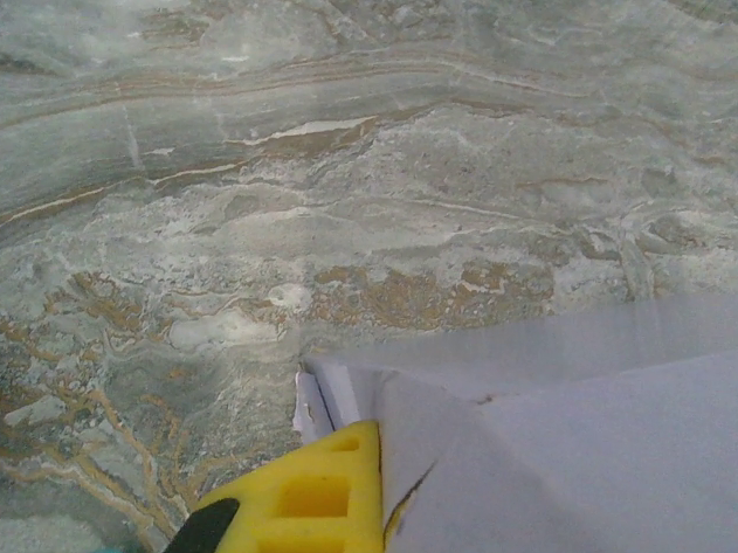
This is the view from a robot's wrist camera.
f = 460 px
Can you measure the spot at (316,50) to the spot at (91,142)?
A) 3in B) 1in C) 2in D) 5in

D

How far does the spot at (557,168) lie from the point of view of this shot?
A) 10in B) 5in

A

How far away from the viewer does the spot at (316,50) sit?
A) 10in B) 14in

A

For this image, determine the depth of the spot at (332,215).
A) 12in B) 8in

B

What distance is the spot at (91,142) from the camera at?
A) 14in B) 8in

B

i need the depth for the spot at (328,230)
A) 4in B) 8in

B

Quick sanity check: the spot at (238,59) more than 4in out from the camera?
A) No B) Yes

B

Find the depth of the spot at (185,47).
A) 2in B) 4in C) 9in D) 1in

C

